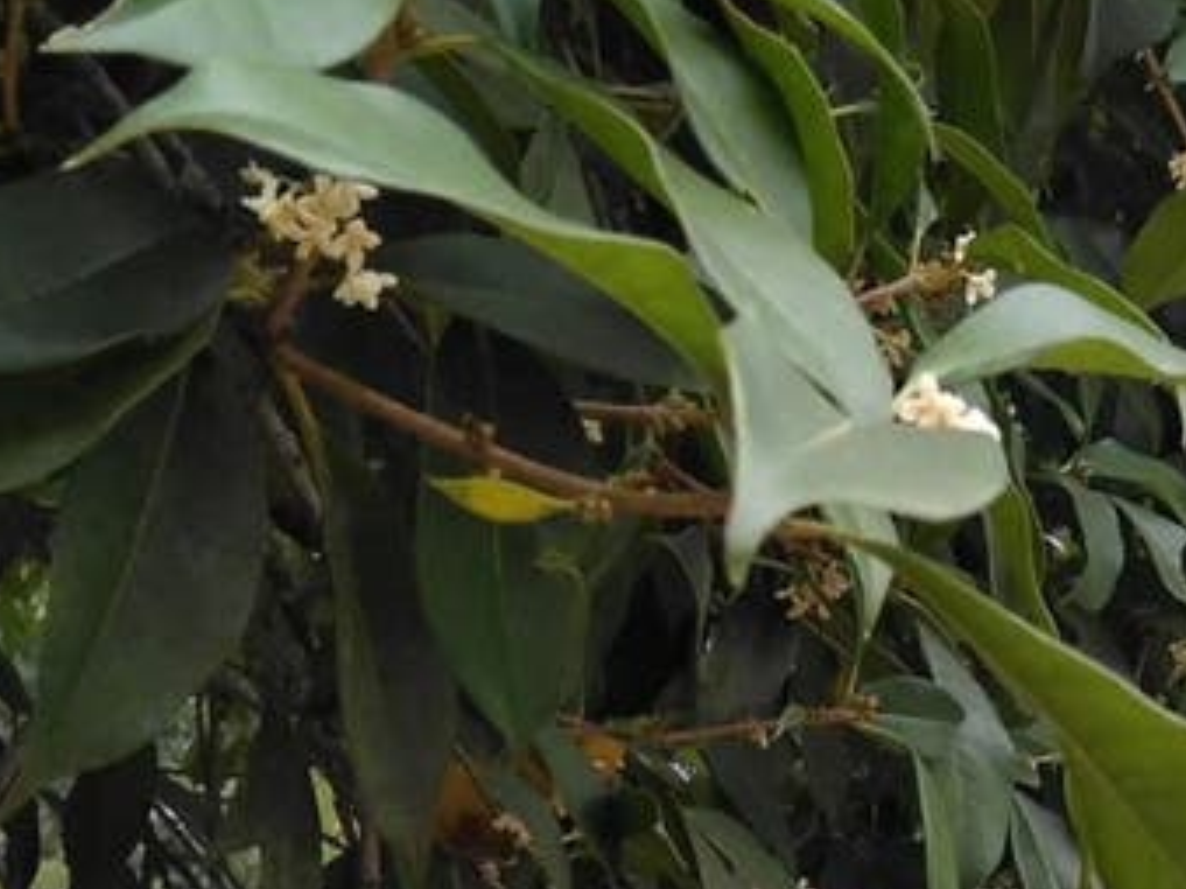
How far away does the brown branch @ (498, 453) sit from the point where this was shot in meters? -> 0.883 metres.
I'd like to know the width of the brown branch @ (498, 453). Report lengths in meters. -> 0.005 metres.
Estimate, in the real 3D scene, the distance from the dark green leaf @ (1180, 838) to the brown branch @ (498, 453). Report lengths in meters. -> 0.147 metres.
